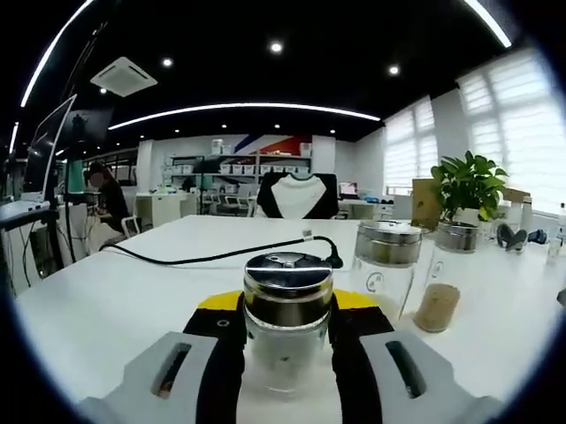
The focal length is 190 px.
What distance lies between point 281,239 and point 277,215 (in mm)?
506

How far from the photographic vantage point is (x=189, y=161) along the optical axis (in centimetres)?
460.8

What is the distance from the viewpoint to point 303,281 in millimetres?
80

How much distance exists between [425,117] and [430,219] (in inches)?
109.07

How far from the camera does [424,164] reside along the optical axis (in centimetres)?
244.0

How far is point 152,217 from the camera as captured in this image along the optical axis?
2.626 metres

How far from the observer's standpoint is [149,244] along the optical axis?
0.375m

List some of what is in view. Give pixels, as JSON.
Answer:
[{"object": "small glass seasoning bottle", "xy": [287, 329]}, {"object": "black cable", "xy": [222, 256]}, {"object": "white table", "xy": [114, 309]}]

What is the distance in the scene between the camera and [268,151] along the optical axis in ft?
16.692

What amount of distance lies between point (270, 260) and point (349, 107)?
14.802 ft

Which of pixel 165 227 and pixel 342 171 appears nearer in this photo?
pixel 165 227

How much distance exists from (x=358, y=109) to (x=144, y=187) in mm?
6200

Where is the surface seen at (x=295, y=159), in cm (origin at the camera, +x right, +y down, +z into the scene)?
(18.7, -138.8, 493.5)

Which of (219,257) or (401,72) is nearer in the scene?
(219,257)

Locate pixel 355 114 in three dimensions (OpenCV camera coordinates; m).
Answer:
(1.368, -1.989, 3.313)

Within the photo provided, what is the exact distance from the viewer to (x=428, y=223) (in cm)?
71.7

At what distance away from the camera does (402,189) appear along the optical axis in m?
3.129

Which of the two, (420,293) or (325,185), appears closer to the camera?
(420,293)
